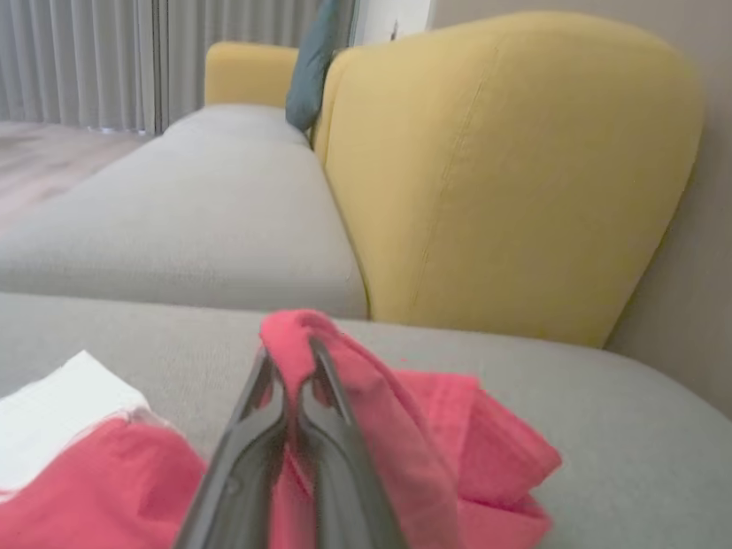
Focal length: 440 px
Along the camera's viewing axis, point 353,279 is 658 mm out.
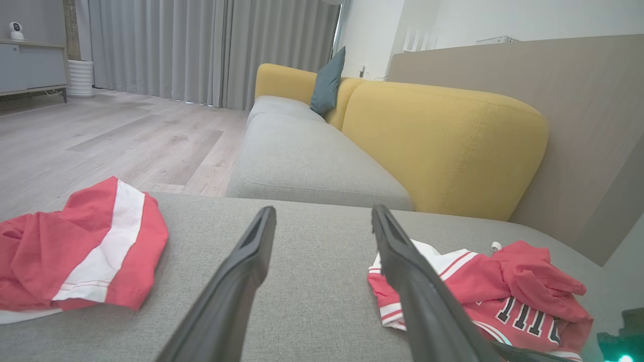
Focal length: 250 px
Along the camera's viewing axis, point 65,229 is 240 mm out.
